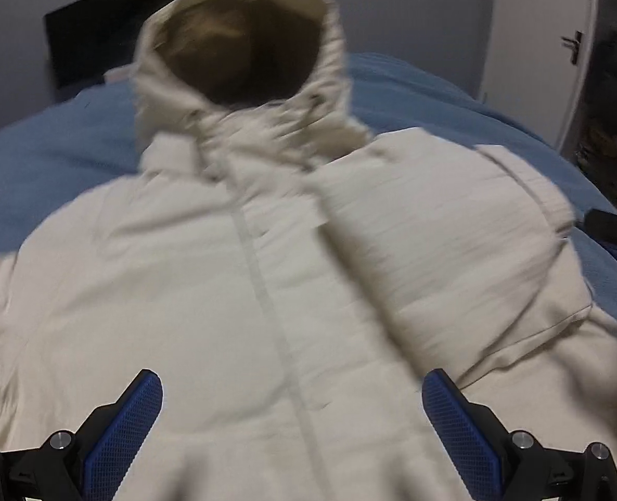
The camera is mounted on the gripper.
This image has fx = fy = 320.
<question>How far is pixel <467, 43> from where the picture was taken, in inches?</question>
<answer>67.2 in</answer>
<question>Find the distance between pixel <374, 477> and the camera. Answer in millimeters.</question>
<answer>134 mm</answer>
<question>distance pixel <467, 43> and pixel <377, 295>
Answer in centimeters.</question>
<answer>238.7 cm</answer>
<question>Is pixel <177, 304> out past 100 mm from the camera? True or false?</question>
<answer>true</answer>
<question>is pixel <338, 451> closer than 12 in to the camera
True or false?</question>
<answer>true</answer>
